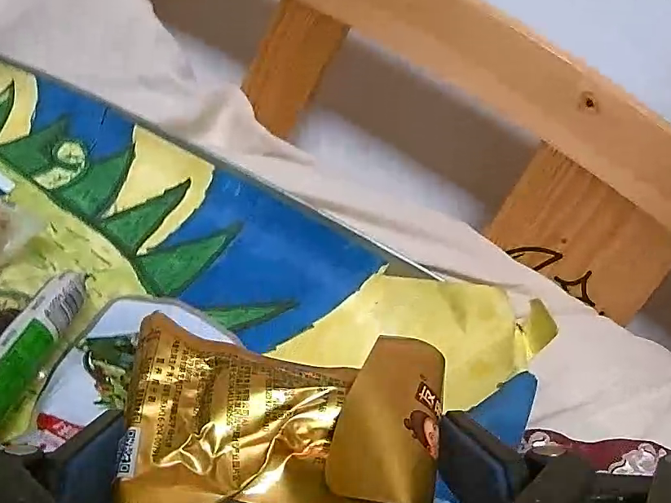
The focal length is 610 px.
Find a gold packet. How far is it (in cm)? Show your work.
Location: (222, 421)
Edges: (127, 408), (436, 444)
Apparent span = √((436 − 127)² + (444 − 408)²) = 311 px
Actual span ≈ 6.7 cm
Distance from the camera = focal length × actual span / apparent span = 610 × 6.7 / 311 = 13.1 cm
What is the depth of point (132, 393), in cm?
13.0
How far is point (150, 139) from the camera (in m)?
0.32
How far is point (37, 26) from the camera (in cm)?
35.2
